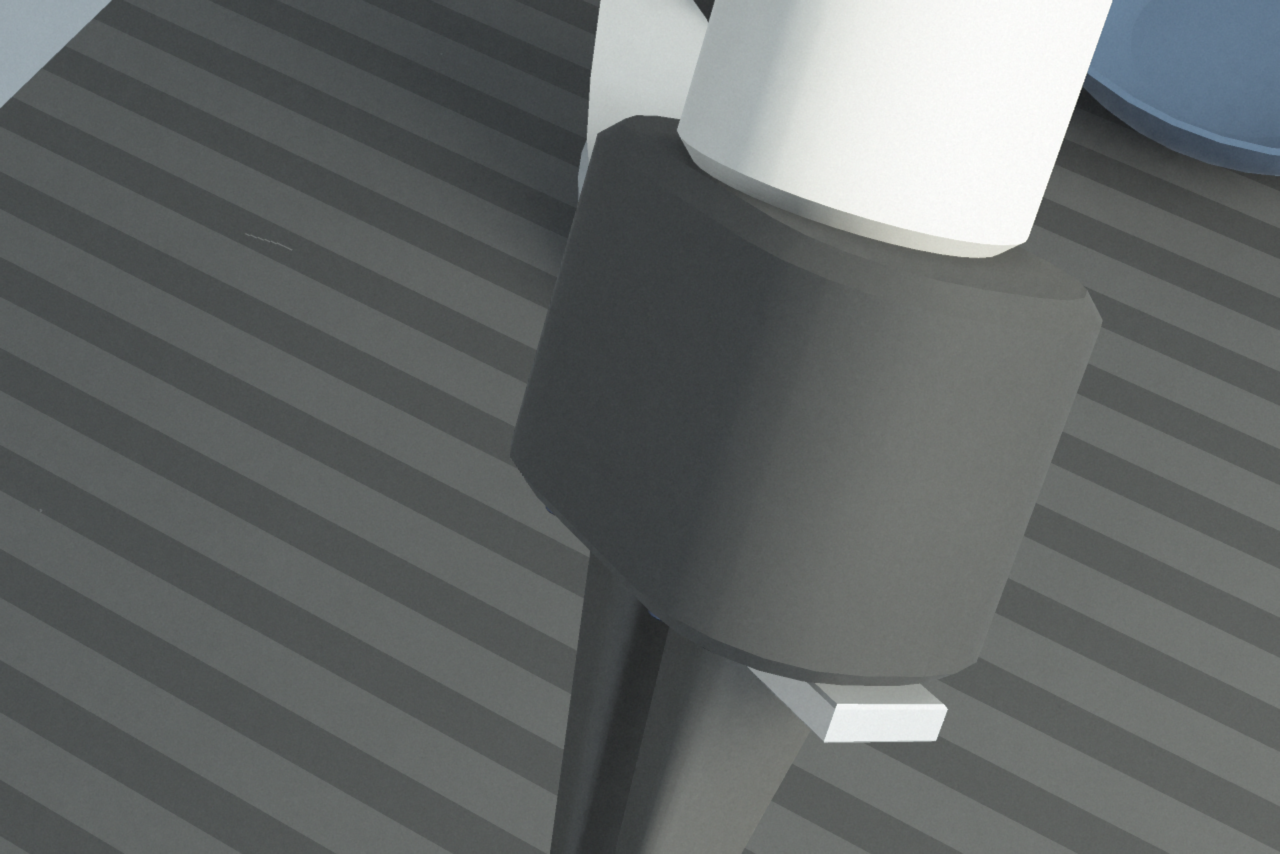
Depth reading at the point at [1222, 71]? Roughly 71.6 cm from the viewpoint.
Which of these two is further from the camera: the point at [962, 169], the point at [1178, 464]? The point at [1178, 464] is further away.
Next: the point at [585, 116] or the point at [220, 566], which is closer to the camera? The point at [220, 566], it seems.
what is distance of the point at [366, 189] to the camera 67.9 cm.
Straight-line distance, the point at [962, 169] to the point at [366, 189]? Roughly 44.1 cm in a straight line.
Give the depth of the point at [890, 42] relative to the camera. Its depth is about 25.5 cm.
How far is the point at [220, 566] to the point at [585, 116]? About 21.4 cm.
